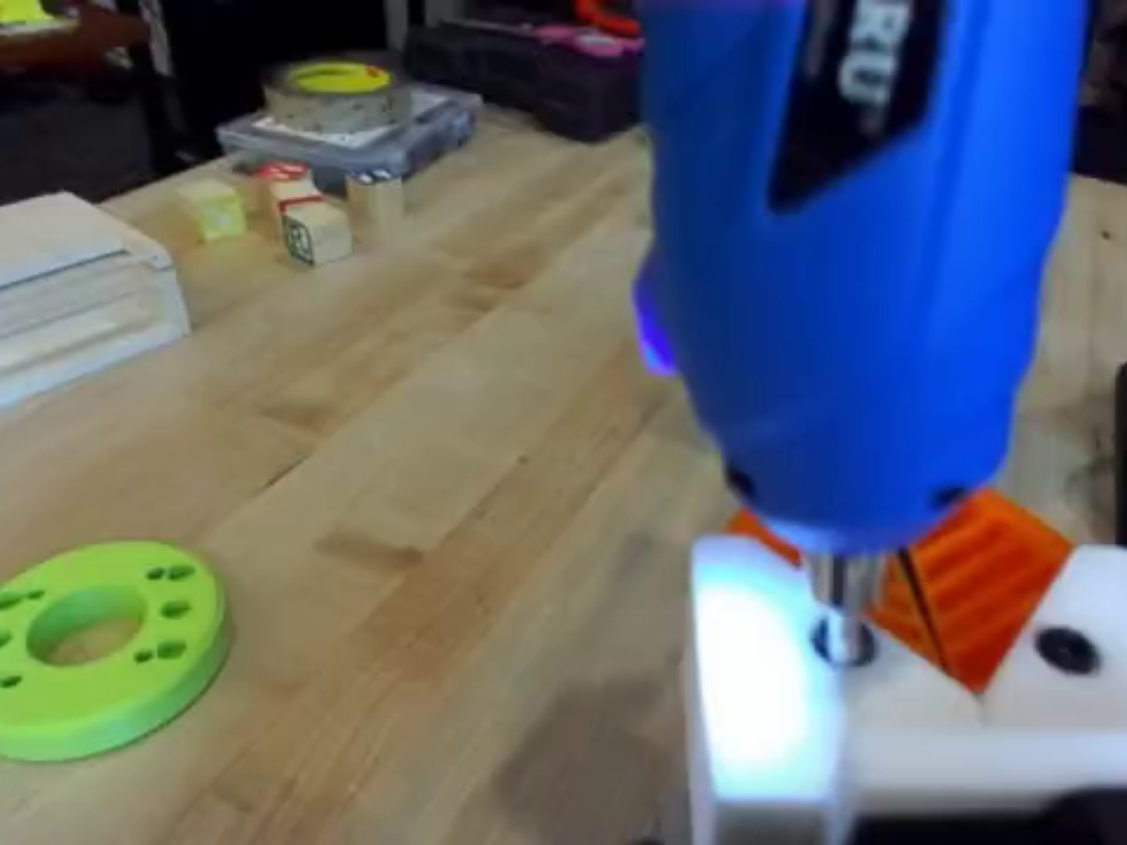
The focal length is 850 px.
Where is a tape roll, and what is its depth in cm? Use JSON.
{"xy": [332, 95], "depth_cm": 66.6}
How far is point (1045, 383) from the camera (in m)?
0.541
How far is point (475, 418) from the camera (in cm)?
45.7
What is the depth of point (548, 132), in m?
0.819
